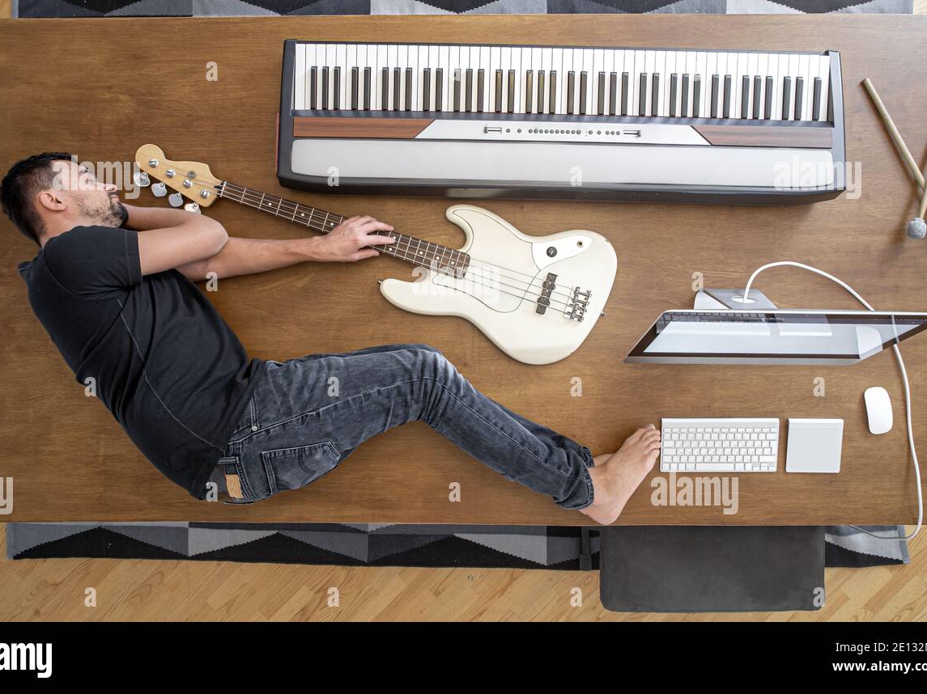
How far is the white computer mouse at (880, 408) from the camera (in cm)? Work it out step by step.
Opposite edges: (875, 386), (882, 434)
Real size: about 10.7 cm
Size in the image = sqrt((882 - 875)^2 + (434 - 386)^2) = 49 px
Focal length: about 590 px
Depth = focal length * real size / size in the image = 590 * 10.7 / 49 = 128.8 cm
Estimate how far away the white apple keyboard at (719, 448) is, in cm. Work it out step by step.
Opposite edges: (661, 445), (778, 445)
Real size: about 25.8 cm
Size in the image = 778 - 661 = 117 px
Depth = focal length * real size / size in the image = 590 * 25.8 / 117 = 130.1 cm
